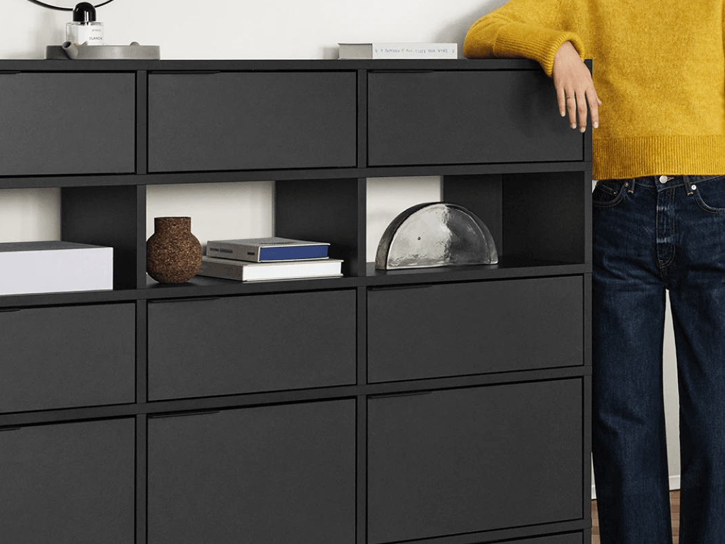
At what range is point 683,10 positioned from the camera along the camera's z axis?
11.1 feet

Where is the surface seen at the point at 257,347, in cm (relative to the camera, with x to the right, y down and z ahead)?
(-19, 13, 298)

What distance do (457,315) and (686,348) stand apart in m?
0.55

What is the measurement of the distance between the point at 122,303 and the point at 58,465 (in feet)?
0.95

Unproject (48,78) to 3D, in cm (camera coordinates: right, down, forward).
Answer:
(-51, -32, 279)

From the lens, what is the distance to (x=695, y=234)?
336 centimetres

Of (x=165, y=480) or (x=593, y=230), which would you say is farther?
(x=593, y=230)

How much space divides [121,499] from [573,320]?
978 mm

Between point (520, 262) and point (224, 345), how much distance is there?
737 millimetres

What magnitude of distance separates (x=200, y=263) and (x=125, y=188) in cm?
21

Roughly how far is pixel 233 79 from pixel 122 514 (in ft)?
2.53

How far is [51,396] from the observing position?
2803 millimetres

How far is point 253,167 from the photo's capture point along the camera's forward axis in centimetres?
298

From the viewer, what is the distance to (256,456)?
9.81 feet

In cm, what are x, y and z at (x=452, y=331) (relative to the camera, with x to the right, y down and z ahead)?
(17, 11, 319)

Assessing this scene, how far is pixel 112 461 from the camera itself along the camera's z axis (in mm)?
2860

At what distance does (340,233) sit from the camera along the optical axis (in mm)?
3148

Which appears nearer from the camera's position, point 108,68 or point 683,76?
point 108,68

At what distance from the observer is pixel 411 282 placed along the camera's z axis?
3.14m

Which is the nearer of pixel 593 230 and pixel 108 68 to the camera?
pixel 108 68

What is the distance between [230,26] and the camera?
3262mm
